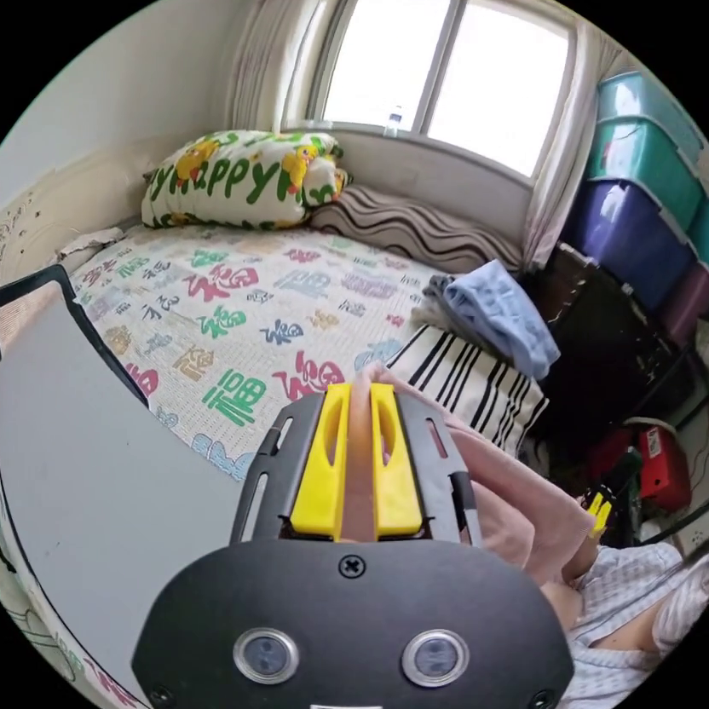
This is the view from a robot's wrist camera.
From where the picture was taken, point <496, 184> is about 92.4 centimetres away.
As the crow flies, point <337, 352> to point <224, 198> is 97.6 centimetres.
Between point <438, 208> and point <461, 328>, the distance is 86.8 centimetres.
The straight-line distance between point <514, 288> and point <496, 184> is 78.8 centimetres.
